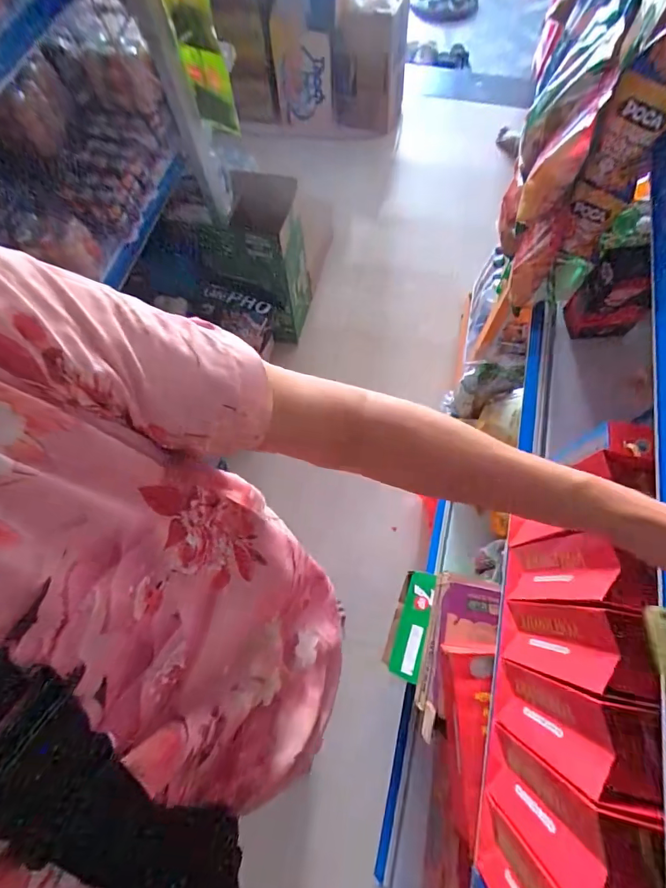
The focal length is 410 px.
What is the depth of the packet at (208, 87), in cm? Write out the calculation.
Edges: (180, 42), (238, 133)
True size ≈ 26.3 cm
Apparent size = √((238 - 180)² + (133 - 42)²) = 108 px
Depth = focal length · true size / apparent size = 410 · 26.3 / 108 = 99.8 cm
